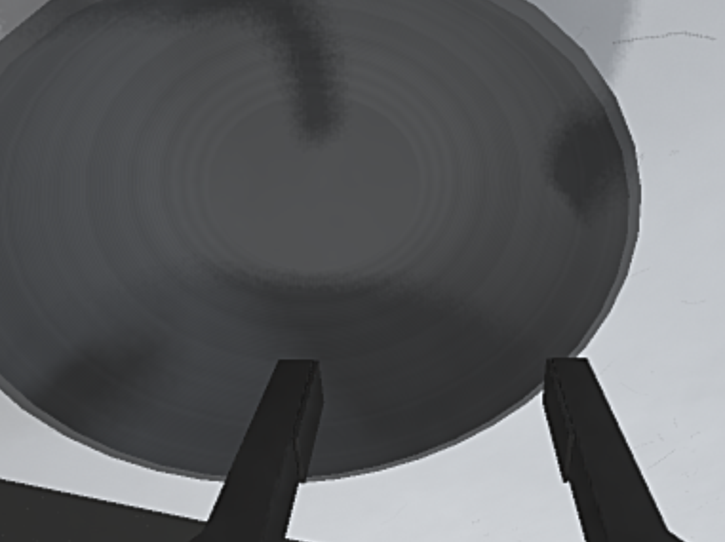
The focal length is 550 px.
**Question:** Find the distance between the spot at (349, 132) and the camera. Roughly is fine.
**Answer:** About 6in.

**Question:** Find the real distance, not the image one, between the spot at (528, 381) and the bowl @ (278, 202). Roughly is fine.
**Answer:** About 4in.

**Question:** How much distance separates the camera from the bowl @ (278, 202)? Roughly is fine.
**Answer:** About 7in.

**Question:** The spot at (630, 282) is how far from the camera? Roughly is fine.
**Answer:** About 9in.

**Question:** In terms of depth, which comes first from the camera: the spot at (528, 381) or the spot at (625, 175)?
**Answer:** The spot at (625, 175).

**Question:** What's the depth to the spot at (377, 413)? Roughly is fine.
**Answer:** About 7in.

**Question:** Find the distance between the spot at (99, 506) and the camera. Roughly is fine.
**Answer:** About 68in.

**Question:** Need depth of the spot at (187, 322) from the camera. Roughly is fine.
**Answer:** About 7in.

